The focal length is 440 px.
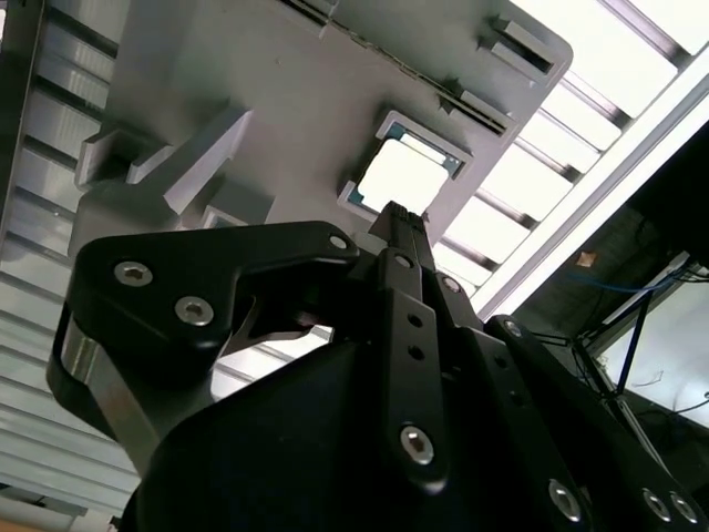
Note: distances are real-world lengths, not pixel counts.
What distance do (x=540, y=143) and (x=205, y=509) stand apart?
27.0 cm

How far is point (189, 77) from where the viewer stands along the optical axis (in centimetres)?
24.3

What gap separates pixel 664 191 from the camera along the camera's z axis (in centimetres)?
111.0

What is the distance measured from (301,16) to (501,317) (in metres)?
0.181

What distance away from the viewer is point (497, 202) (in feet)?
0.942

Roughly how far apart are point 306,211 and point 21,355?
28.8 cm

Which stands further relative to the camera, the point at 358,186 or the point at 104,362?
the point at 358,186

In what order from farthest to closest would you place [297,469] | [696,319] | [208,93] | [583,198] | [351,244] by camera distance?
[696,319] > [583,198] > [208,93] > [351,244] > [297,469]

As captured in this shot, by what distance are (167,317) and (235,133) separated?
0.194 meters

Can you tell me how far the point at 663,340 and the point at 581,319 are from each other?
0.224 m

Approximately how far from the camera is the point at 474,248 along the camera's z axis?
0.306m

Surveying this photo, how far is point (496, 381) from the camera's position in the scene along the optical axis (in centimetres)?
8.8

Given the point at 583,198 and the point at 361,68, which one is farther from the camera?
the point at 583,198

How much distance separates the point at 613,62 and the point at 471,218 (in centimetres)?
11.7

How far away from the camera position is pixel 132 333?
72 mm

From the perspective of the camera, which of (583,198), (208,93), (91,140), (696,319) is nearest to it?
(91,140)

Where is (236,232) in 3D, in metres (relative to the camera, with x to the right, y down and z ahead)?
(-0.027, -0.007, 0.103)

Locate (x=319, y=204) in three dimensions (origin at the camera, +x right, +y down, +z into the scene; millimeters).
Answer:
(-22, -38, 282)

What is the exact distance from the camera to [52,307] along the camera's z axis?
0.340 meters

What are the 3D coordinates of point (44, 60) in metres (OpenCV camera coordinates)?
(-0.175, -0.115, 0.245)

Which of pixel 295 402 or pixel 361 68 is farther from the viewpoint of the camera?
pixel 361 68

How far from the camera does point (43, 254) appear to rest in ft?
1.038

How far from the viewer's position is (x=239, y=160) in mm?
268
